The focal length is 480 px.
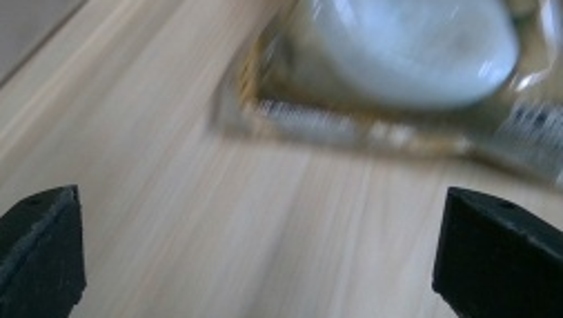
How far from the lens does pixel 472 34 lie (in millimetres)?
192

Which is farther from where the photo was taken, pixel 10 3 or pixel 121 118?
pixel 121 118

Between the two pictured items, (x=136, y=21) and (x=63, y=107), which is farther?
(x=136, y=21)

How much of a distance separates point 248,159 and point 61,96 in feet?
0.222

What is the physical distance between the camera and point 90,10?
182mm

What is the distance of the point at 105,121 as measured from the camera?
158 millimetres

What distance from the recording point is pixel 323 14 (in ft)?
0.583

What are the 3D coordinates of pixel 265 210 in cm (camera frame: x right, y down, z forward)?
(-0.6, 1.7, 15.8)

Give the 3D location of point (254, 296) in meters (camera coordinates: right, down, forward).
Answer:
(-0.008, 0.041, 0.141)

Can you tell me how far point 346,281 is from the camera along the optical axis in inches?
6.01

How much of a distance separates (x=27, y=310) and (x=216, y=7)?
0.535 ft

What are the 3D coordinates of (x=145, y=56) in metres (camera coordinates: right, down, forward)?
(-0.051, -0.038, 0.178)

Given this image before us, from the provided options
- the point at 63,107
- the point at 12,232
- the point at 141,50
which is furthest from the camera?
the point at 141,50

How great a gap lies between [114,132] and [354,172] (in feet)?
0.278

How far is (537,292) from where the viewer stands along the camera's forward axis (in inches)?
2.85

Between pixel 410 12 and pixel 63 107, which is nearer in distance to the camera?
pixel 63 107

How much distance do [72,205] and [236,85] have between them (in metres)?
0.111

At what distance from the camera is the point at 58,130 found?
0.496ft

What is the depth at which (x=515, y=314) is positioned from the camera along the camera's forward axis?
0.076 m

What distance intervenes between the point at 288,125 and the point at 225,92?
26 millimetres

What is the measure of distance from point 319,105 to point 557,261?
120 millimetres

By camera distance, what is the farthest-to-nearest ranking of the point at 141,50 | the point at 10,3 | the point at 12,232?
the point at 141,50 → the point at 10,3 → the point at 12,232

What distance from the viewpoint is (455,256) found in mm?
88
